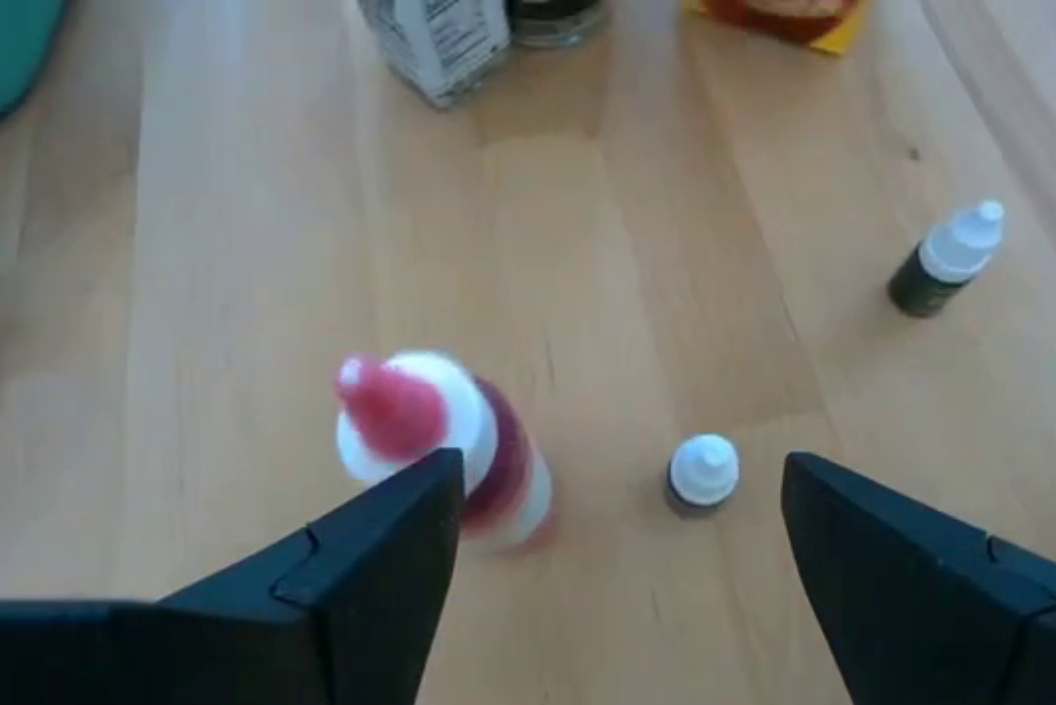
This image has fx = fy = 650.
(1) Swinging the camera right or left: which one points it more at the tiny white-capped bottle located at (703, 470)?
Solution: right
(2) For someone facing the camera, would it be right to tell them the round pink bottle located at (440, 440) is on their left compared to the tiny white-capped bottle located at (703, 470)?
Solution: no
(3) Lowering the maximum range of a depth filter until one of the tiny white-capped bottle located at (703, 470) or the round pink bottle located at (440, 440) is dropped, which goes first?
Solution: the tiny white-capped bottle
